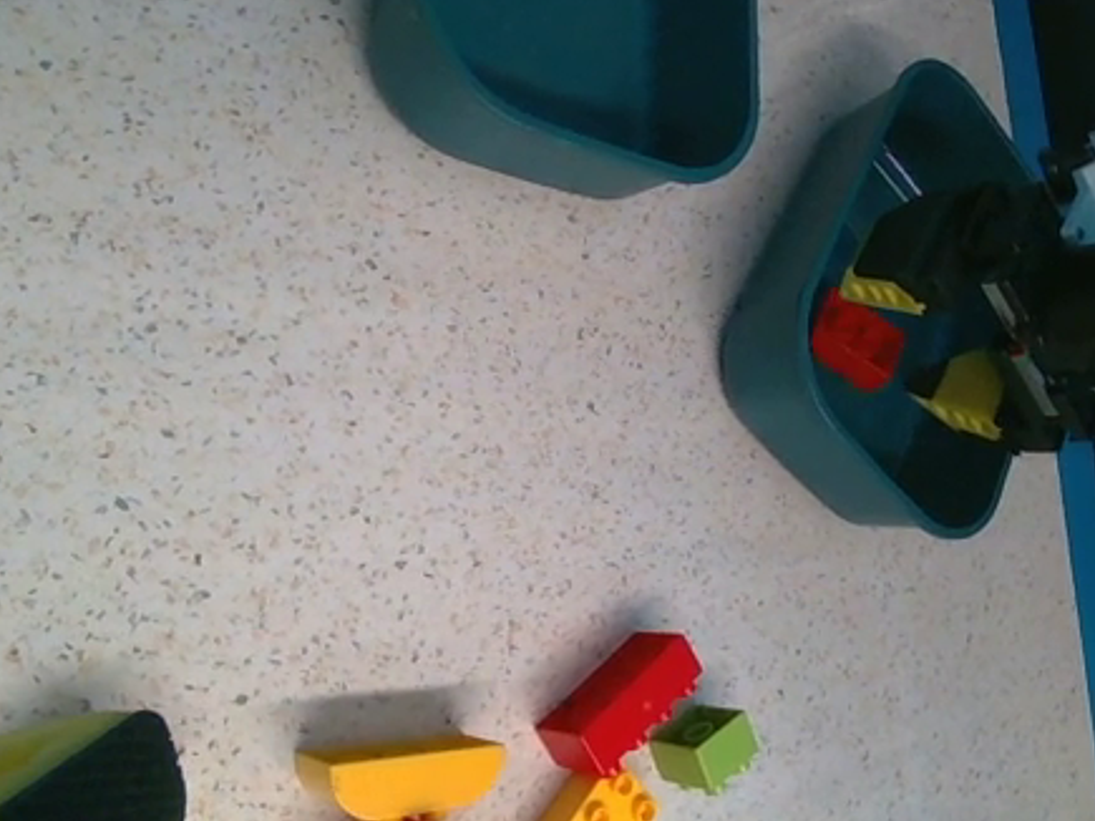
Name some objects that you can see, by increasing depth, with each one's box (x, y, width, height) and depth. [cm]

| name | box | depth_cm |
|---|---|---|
| red toy block | [536, 632, 166, 146] | 38.4 |
| green toy block | [649, 705, 109, 91] | 39.7 |
| yellow toy block | [841, 269, 85, 46] | 45.1 |
| yellow toy block | [914, 350, 90, 91] | 48.1 |
| teal plastic bin | [722, 60, 310, 479] | 54.2 |

